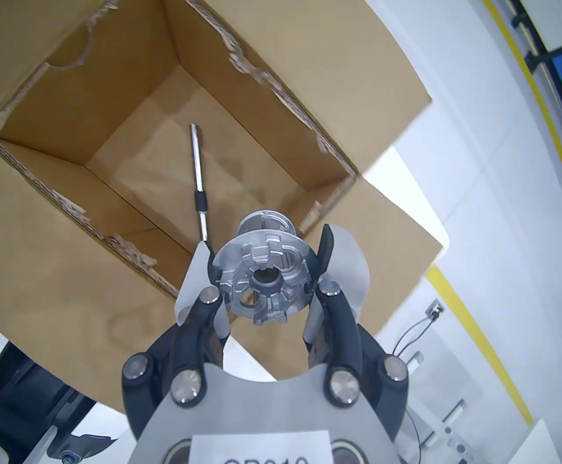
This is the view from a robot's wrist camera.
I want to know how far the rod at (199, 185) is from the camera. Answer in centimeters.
about 35.1 centimeters
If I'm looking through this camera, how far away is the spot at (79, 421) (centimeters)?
about 59.8 centimeters
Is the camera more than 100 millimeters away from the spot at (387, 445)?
nope
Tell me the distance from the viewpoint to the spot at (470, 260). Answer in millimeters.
about 1295 millimeters
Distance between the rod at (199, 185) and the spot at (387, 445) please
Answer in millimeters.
about 360 millimeters
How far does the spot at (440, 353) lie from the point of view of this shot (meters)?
about 1.296 meters
